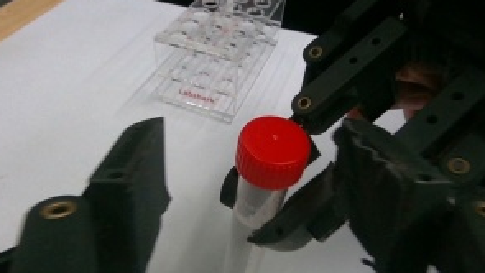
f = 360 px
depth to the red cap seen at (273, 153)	10.1 centimetres
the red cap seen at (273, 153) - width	2.0 centimetres
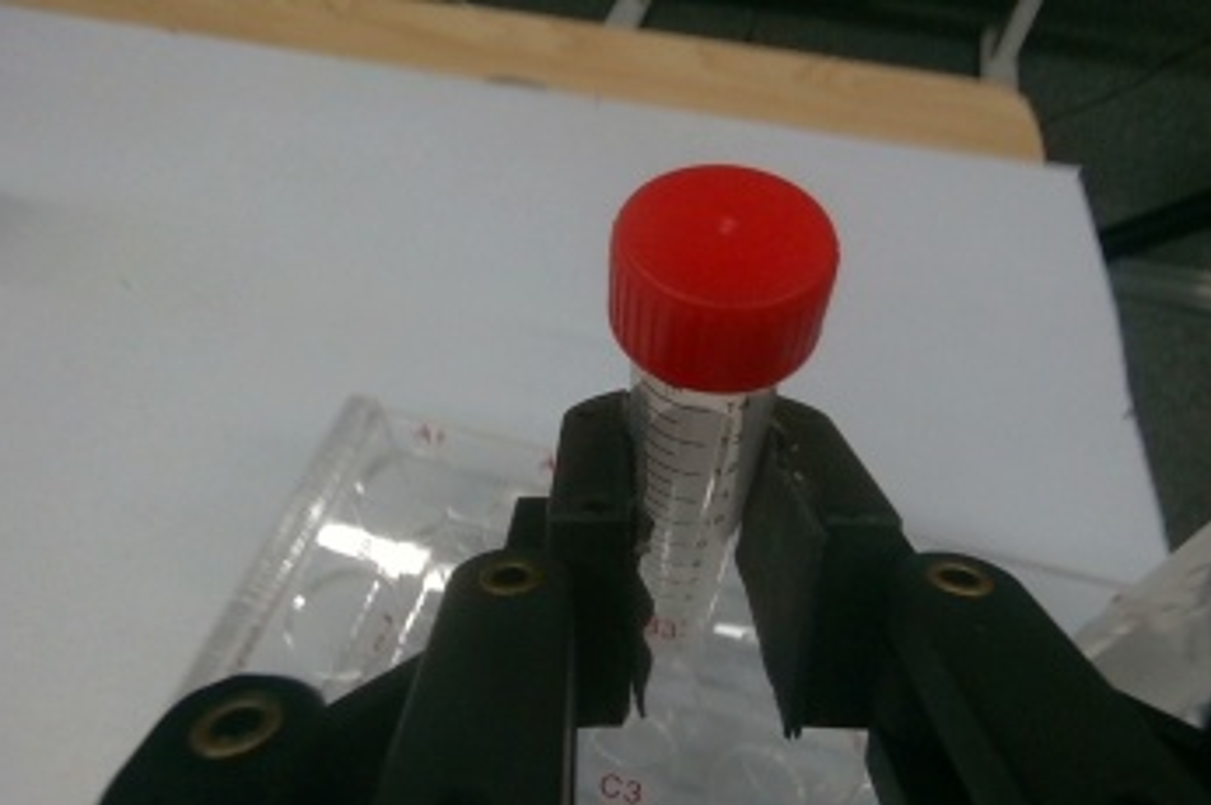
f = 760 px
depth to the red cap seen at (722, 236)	6.3 centimetres
